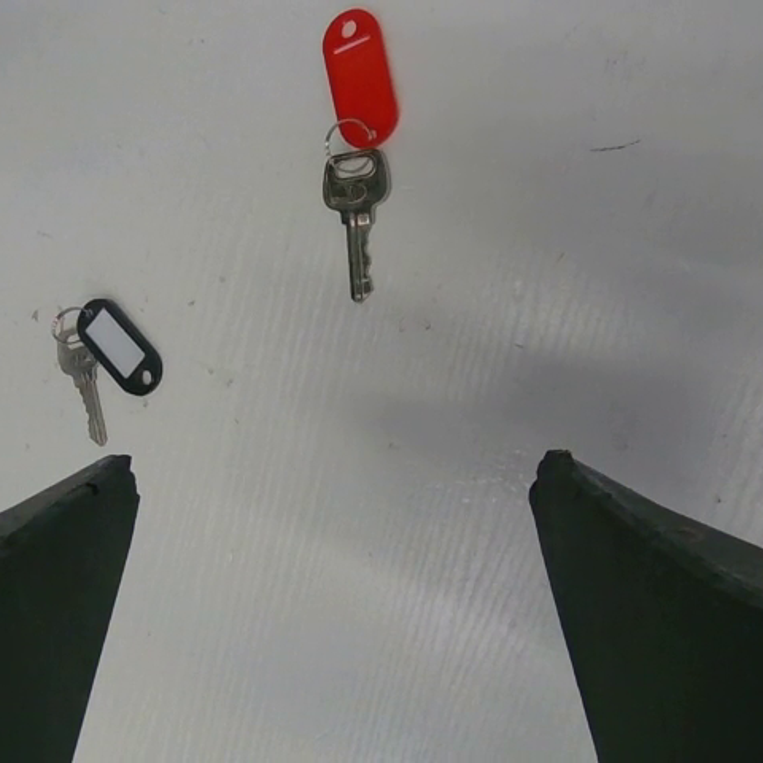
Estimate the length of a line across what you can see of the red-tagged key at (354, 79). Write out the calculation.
True size: about 2.2 cm
Edges: (331, 85), (390, 72)
Size in pixels = sqrt((390 - 331)^2 + (85 - 72)^2) = 60 px
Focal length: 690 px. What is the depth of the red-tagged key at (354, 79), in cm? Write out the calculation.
Distance = focal length * true size / size in pixels = 690 * 2.2 / 60 = 25.3 cm
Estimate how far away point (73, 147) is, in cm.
29.5
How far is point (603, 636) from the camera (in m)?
0.111
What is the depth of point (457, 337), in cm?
23.1
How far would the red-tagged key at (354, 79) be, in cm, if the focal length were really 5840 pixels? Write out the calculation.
Distance = focal length * true size / size in pixels = 5840 * 2.2 / 60 = 214.1 cm
